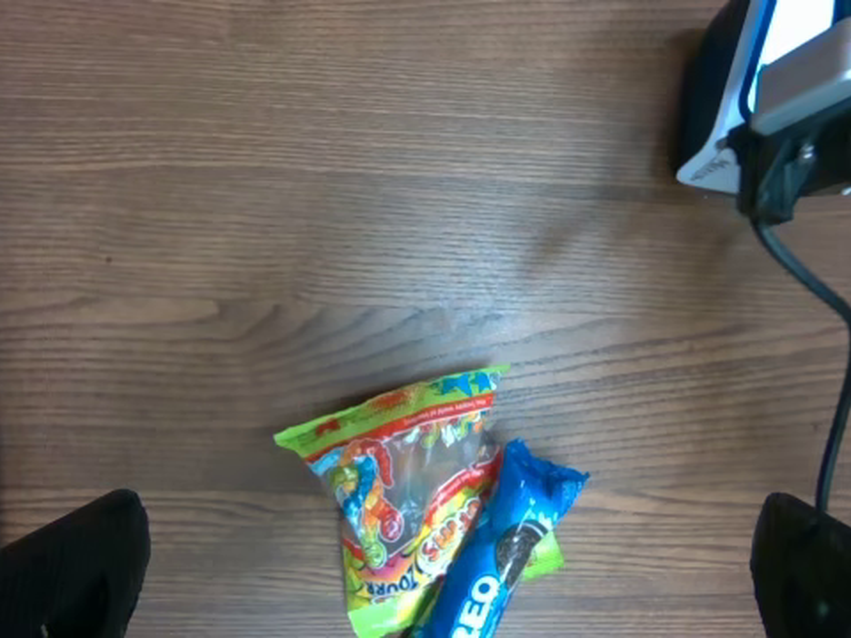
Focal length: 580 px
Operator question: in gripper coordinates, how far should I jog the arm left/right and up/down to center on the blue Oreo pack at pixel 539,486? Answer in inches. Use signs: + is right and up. 2.3, -6.6
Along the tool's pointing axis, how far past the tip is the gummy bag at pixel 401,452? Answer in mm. 191
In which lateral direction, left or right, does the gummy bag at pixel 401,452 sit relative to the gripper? left
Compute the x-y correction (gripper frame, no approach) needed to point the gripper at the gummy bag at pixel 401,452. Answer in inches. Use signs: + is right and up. -0.9, -5.5
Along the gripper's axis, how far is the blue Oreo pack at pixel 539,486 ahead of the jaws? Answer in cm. 19.3
